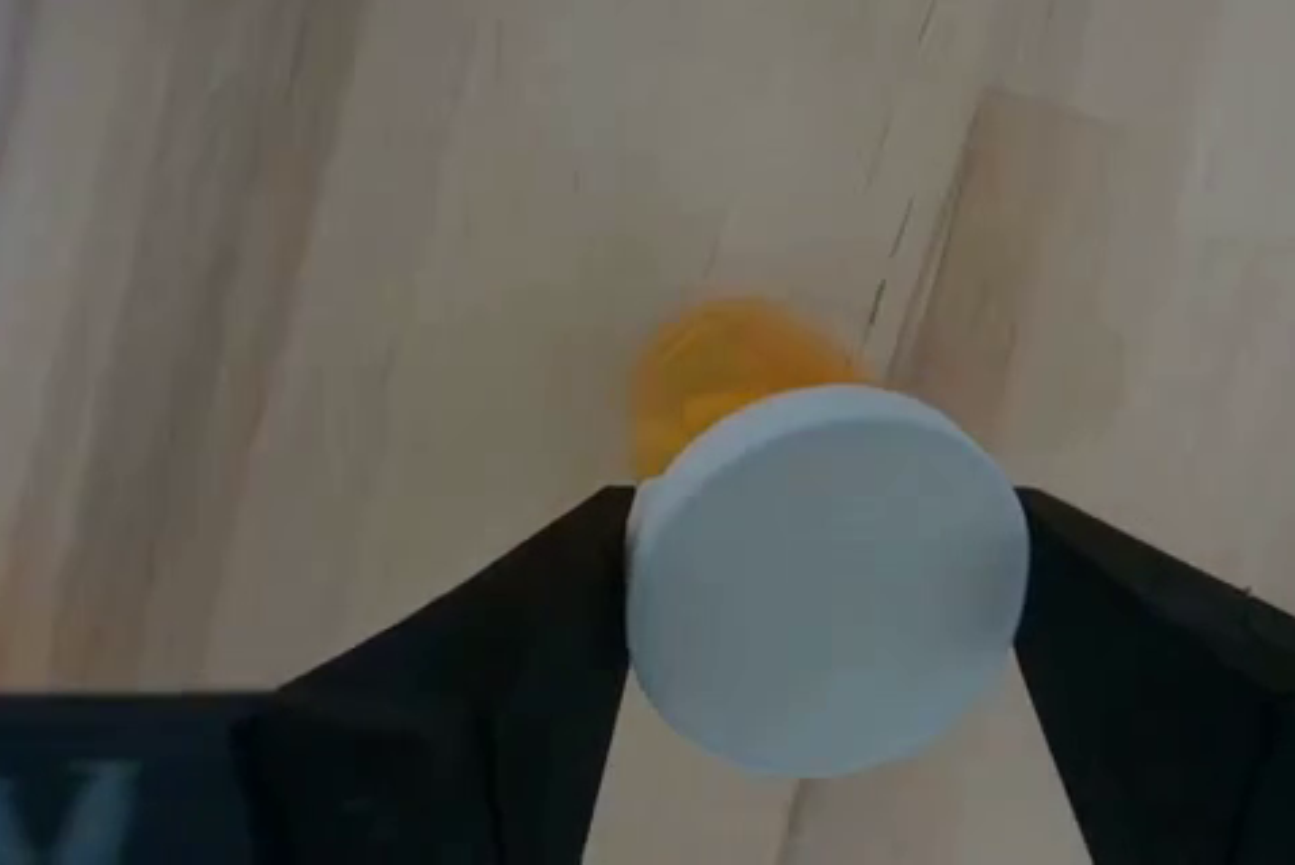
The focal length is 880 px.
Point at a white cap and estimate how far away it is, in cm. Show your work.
Location: (827, 527)
Edges: (629, 581), (1025, 581)
Size in the image = 1025 - 629 = 396 px
Physical size: about 4.2 cm
Distance = focal length * physical size / size in the image = 880 * 4.2 / 396 = 9.3 cm
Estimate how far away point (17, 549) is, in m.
0.15
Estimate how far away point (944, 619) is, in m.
0.09
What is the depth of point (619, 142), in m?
0.16
